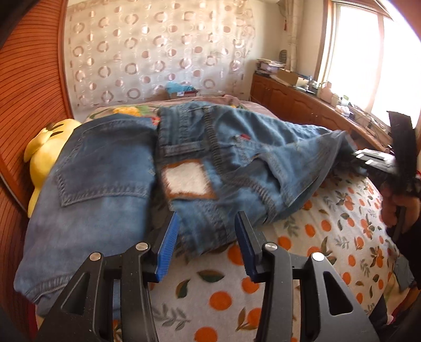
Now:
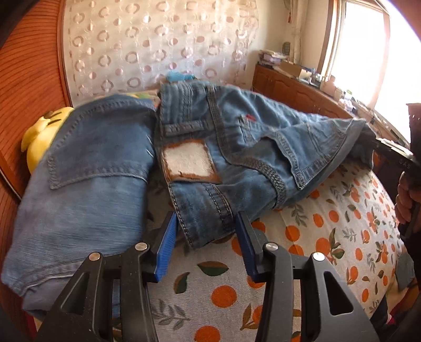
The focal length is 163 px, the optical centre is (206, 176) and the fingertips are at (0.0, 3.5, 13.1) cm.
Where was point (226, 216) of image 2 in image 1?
[221, 229]
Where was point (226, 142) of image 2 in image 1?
[221, 162]
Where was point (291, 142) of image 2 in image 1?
[281, 161]
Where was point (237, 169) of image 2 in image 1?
[232, 188]
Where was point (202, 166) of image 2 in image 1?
[199, 185]
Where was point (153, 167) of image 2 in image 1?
[155, 185]
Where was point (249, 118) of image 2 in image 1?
[244, 137]
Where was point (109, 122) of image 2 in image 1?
[112, 142]
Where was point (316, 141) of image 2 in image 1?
[304, 160]
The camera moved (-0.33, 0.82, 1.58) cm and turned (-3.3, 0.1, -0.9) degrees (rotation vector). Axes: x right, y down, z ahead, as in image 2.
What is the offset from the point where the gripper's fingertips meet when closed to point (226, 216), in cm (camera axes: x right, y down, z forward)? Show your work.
Same point in image 1: (221, 229)
Lens distortion: small
Corrected for the turn = (221, 229) rotated by (3.3, -0.1, 0.9) degrees = (220, 219)
Shift in x = 220 - 226 = -6 px, too small to triangulate
Estimated depth ≈ 11.1 cm
Right of the camera = (x - centre x) · depth / focal length = (226 - 206) · 11.1 / 163 = 1.4 cm
Down from the camera = (y - centre y) · depth / focal length = (216 - 176) · 11.1 / 163 = 2.7 cm
Offset = (right, down, depth) - fingertips = (1.4, 2.7, 11.1) - (0.0, 3.5, 13.1) = (1.4, -0.8, -2.0) cm
Between the fingers? maybe
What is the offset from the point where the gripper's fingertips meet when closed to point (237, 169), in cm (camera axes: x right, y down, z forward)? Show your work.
Same point in image 1: (232, 188)
Lens distortion: small
Corrected for the turn = (232, 188) rotated by (3.3, -0.1, 0.9) degrees = (232, 179)
Shift in y = 179 - 169 = 10 px
Pixels from centre = 179 - 176 = 3 px
Depth = (focal length · move down - pixels from centre · move ahead) / shift = (163 · 0.82 - 3 · 1.58) / 10 = (133.66 - 4.74) / 10 = 128.92 / 10 = 12.9 cm
Right of the camera = (x - centre x) · depth / focal length = (237 - 206) · 12.9 / 163 = 2.5 cm
Down from the camera = (y - centre y) · depth / focal length = (169 - 176) · 12.9 / 163 = -0.6 cm
Offset = (right, down, depth) - fingertips = (2.5, -0.6, 12.9) - (0.0, 3.5, 13.1) = (2.5, -4.1, -0.2) cm
Between the fingers? no
